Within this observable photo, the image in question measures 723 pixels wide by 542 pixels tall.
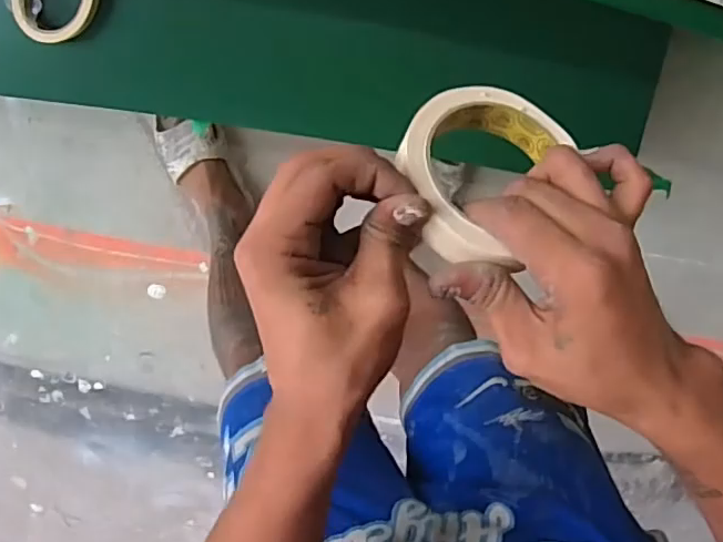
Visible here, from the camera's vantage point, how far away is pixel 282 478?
335mm

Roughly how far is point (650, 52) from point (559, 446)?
0.430 m

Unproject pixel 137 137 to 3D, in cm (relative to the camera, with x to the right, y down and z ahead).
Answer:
(-38.7, -22.2, 110.2)

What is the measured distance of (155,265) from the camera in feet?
3.943

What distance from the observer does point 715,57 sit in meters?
1.057

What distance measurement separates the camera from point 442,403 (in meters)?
0.673

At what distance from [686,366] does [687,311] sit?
113.0 centimetres

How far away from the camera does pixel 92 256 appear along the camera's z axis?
118.8 cm

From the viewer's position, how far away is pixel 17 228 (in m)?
1.168

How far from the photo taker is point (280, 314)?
313mm

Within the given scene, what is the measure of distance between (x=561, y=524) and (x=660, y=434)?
217mm

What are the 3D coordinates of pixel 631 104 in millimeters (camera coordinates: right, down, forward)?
(299, -188, 704)

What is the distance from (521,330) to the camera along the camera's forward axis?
31.9cm

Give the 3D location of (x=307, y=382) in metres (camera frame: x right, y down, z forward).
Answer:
(-0.026, 0.052, 0.317)

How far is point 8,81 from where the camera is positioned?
711 mm
